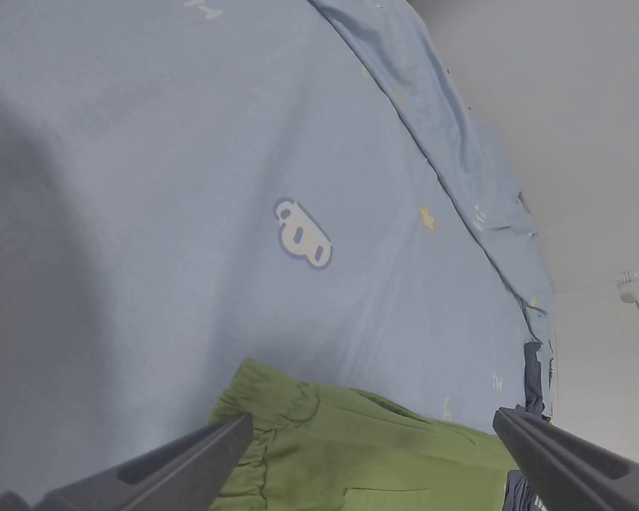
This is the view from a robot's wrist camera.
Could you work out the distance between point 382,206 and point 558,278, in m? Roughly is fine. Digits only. 1.39
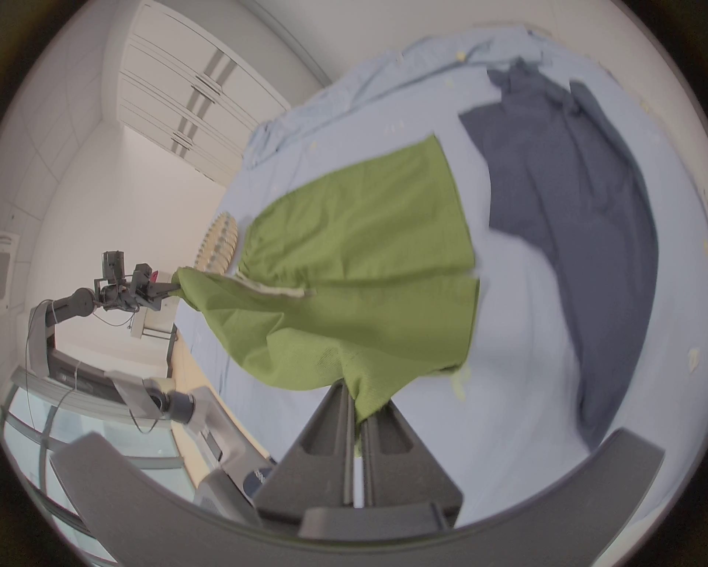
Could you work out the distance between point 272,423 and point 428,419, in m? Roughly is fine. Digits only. 0.25
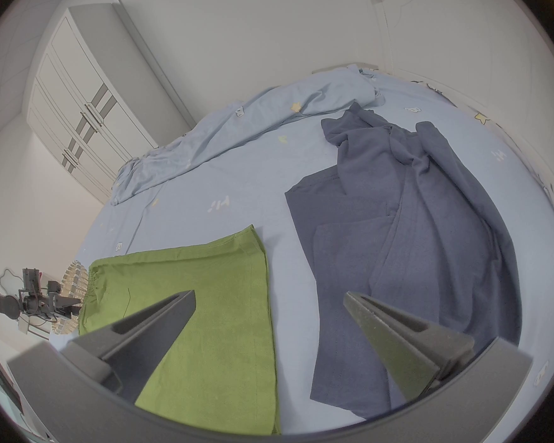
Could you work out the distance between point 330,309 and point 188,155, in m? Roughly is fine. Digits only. 0.59
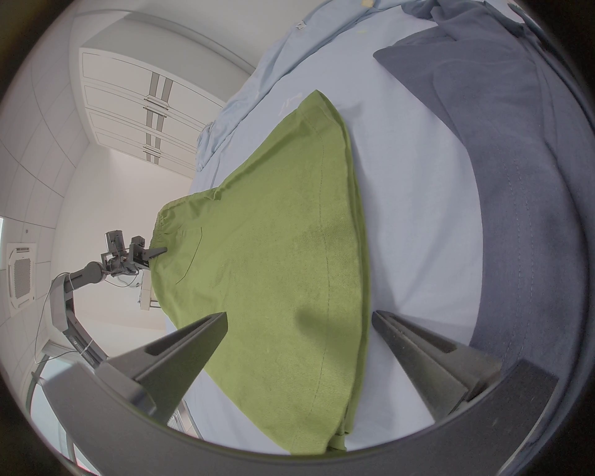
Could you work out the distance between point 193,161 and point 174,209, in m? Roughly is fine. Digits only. 1.84
